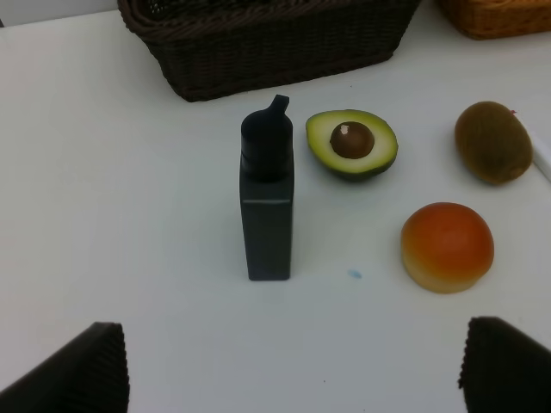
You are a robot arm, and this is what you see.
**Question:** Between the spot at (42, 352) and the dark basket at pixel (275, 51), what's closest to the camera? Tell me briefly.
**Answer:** The closer one is the spot at (42, 352).

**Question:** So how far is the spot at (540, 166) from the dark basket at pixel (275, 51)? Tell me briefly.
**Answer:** Approximately 27.2 centimetres.

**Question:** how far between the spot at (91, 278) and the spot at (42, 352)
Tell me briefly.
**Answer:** I get 6.6 centimetres.

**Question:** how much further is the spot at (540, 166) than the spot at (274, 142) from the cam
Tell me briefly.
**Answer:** 19.7 centimetres behind.

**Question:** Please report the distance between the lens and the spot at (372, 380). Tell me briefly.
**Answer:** The camera is 37.4 centimetres from the spot at (372, 380).

